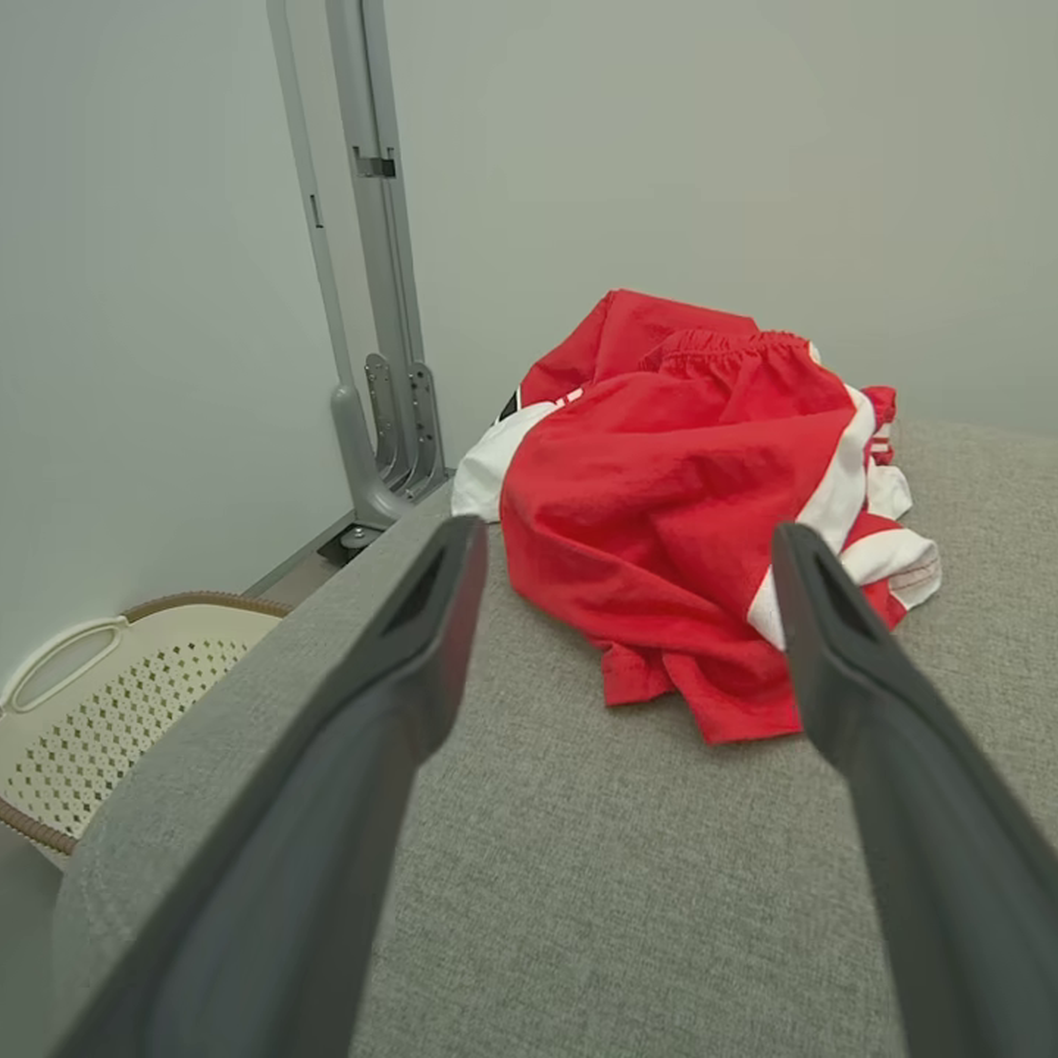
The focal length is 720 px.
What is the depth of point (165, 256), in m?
0.586
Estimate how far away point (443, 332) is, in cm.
81.2
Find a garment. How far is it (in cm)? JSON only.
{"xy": [681, 485], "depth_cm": 26.3}
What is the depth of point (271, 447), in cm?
73.1
